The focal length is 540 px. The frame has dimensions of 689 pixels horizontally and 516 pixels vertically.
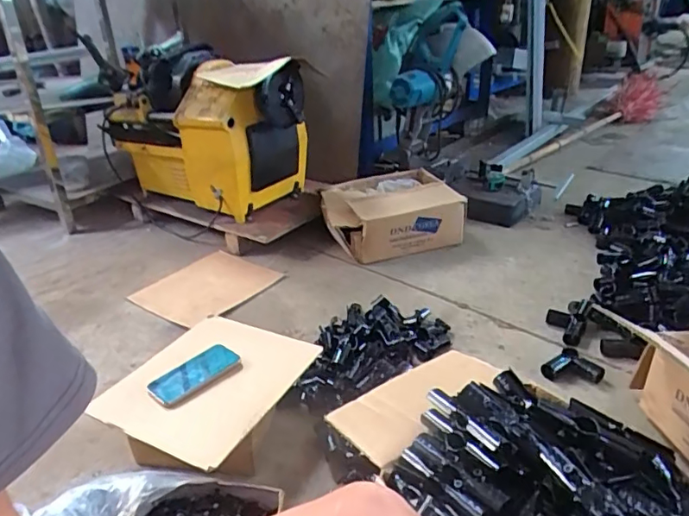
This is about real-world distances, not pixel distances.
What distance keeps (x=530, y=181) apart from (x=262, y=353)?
106.4cm

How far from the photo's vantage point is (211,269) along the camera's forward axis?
145.2cm

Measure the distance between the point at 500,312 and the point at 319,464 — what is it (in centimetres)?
56.7

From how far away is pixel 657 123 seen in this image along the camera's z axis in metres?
2.509

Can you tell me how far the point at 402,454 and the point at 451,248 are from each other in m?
0.848

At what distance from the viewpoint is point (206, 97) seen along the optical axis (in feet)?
5.059

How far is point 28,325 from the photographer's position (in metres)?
0.303

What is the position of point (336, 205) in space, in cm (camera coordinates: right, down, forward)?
(-2.3, -14.4, 148.5)

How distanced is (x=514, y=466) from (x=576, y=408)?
0.143 m

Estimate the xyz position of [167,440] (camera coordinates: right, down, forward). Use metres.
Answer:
(-0.249, 0.257, 0.757)

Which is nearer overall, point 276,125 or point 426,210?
point 426,210

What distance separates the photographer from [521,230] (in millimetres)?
1560

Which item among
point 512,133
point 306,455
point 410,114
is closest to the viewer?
point 306,455

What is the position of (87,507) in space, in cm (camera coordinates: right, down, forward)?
(-32.5, 31.6, 68.0)

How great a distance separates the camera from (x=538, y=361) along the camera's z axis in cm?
102.3

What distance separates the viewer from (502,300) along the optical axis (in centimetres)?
123.3

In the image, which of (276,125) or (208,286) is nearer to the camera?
(208,286)

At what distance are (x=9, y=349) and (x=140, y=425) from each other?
553 mm

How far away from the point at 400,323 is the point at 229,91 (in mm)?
813

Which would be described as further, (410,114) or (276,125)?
(410,114)

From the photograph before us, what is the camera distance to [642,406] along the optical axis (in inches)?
34.17

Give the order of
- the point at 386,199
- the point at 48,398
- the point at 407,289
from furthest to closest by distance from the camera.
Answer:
the point at 386,199, the point at 407,289, the point at 48,398

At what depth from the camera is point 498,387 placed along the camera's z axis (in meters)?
0.760
